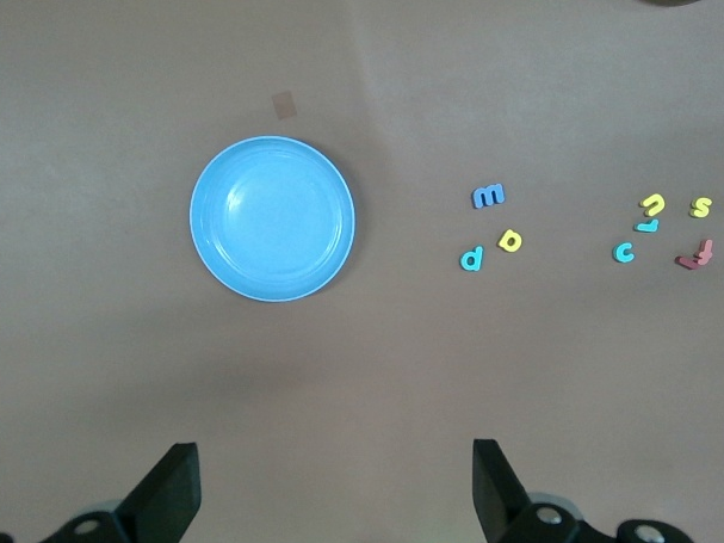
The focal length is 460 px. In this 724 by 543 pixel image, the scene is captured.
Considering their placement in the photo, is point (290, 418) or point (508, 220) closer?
point (508, 220)

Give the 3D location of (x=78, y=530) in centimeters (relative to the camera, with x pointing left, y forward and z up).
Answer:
(6.3, 10.2, -5.7)

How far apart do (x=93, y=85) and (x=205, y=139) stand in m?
0.143

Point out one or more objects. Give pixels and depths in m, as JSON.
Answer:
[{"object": "blue plate", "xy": [272, 220], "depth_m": 0.570}]

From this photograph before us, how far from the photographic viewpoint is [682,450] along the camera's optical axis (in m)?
0.637

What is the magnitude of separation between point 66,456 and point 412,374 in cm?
48.6

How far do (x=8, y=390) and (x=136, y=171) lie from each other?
344 mm

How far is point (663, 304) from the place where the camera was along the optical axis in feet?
1.970

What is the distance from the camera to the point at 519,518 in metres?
0.104

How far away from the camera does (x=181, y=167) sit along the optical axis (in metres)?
0.566

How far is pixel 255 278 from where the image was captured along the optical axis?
0.579 meters

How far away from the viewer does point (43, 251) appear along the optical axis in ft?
1.907

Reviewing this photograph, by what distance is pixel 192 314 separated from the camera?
0.597 metres

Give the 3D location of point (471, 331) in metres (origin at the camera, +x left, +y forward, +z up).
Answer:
(-0.144, 0.604, -0.078)

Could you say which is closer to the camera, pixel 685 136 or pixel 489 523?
pixel 489 523

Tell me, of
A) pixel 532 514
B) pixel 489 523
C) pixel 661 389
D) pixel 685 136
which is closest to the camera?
pixel 532 514

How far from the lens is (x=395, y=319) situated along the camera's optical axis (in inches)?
23.64

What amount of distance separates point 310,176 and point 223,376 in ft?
0.939
